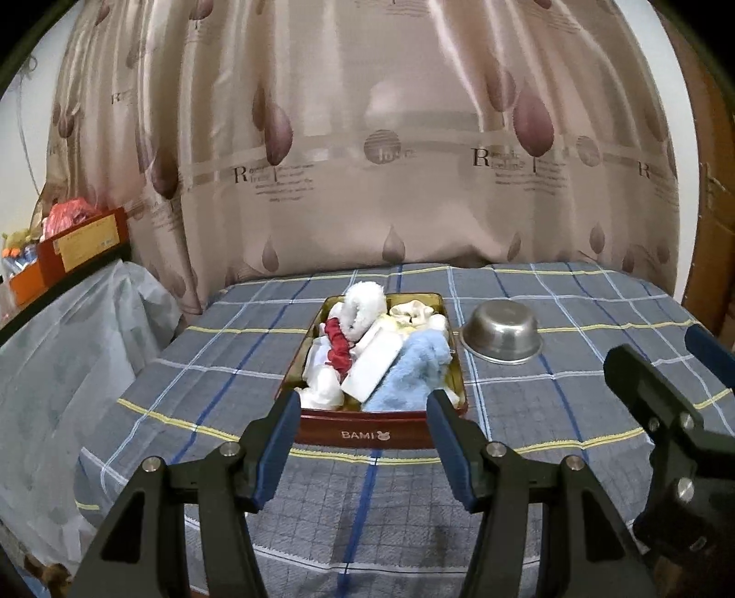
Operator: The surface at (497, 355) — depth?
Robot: I'd estimate 33.6 centimeters.
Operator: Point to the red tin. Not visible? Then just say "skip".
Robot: (367, 435)
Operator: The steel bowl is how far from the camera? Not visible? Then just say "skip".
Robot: Close to 33.2 centimeters.
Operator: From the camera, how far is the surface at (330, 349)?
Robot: It's 35.8 centimeters away.
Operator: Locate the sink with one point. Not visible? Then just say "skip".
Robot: skip
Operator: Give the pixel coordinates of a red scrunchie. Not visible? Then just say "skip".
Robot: (338, 349)
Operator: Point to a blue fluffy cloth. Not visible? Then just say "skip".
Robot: (414, 372)
